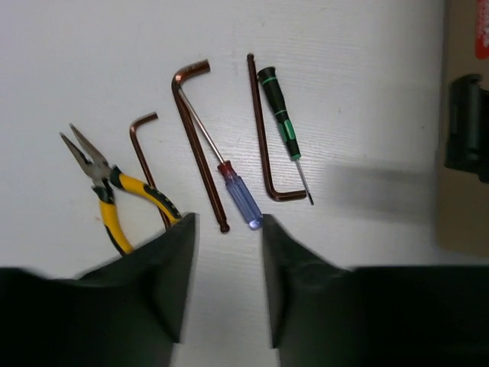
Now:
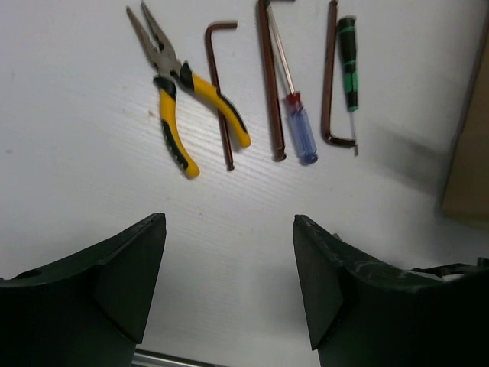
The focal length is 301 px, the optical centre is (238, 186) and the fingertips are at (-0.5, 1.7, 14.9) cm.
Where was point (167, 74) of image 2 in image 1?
[100, 183]
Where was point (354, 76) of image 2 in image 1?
[288, 124]
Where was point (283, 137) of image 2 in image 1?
[223, 209]
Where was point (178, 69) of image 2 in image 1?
[108, 176]
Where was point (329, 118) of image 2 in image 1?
[270, 175]
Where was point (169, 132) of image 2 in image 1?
[111, 236]
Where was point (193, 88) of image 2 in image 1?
[123, 188]
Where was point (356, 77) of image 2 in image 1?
[290, 124]
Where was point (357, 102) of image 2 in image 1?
[299, 148]
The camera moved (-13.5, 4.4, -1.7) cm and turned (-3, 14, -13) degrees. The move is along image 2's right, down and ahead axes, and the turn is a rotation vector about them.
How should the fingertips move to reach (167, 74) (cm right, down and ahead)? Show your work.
In image 1: (100, 183)
Lens distortion: small
Without the rotation = (100, 183) rotated by (3, -14, 13) degrees = (4, 120)
Shift in x = 4 - 167 = -163 px
Pixels from centre = 4 - 238 = -234 px
Depth = (focal length × move right - pixels from centre × move ahead) / shift = (301 × (-13.5) - (-234) × (-1.7)) / (-163) = (-4063.5 - 397.8) / (-163) = -4461.3 / (-163) = 27.4 cm
Right of the camera = (x - centre x) × depth / focal length = (167 - 238) × 27.4 / 301 = -6.5 cm
Down from the camera = (y - centre y) × depth / focal length = (74 - 186) × 27.4 / 301 = -10.2 cm
Offset = (right, down, depth) - fingertips = (-6.5, -10.2, 27.4) - (-0.5, 1.7, 14.9) = (-6.0, -11.9, 12.5) cm
Would closing now pinch that exact spot? no
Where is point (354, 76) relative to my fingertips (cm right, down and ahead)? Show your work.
In image 1: (288, 124)
Lens distortion: small
Without the rotation = (288, 124) rotated by (3, -14, 13) degrees = (229, 113)
Shift in x = 229 - 354 = -125 px
Pixels from centre = 229 - 238 = -9 px
Depth = (focal length × move right - pixels from centre × move ahead) / shift = (301 × (-13.5) - (-9) × (-1.7)) / (-125) = (-4063.5 - 15.3) / (-125) = -4078.8 / (-125) = 32.6 cm
Right of the camera ≈ 12.7 cm
Down from the camera ≈ -12.1 cm
Offset = (right, down, depth) - fingertips = (12.7, -12.1, 32.6) - (-0.5, 1.7, 14.9) = (13.2, -13.8, 17.7) cm
Would closing now pinch that exact spot? no
